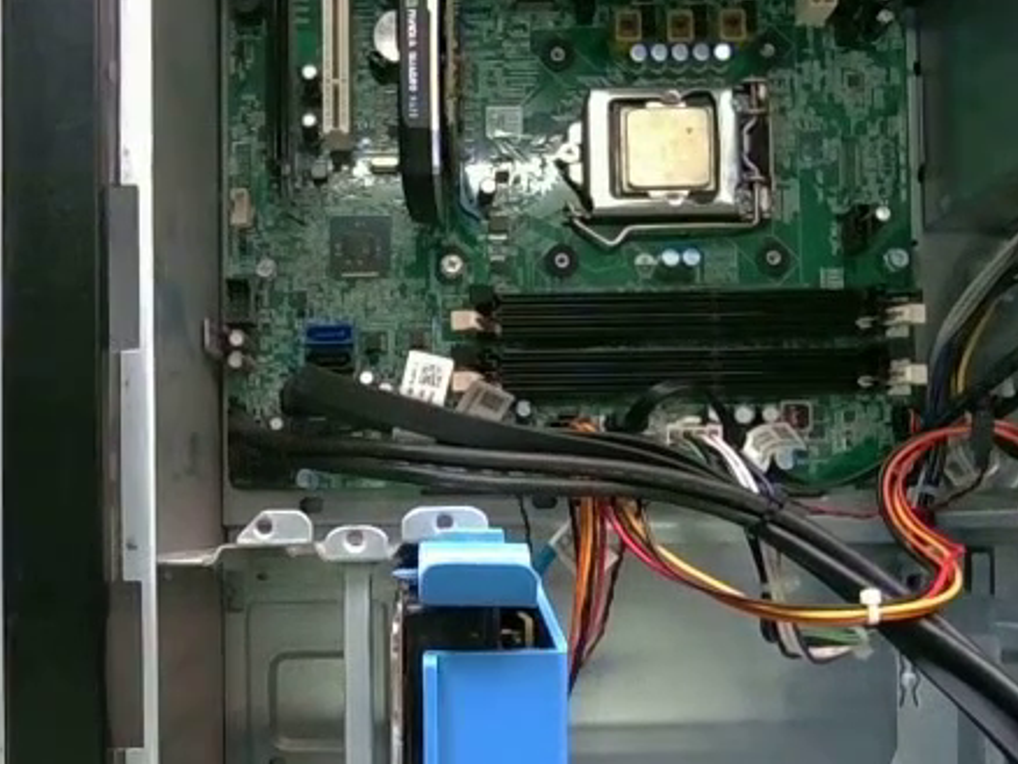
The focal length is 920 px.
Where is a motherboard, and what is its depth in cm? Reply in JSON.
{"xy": [545, 186], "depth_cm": 32.7}
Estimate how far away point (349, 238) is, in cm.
32.7
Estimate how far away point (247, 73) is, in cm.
32.9
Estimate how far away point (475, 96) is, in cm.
32.9
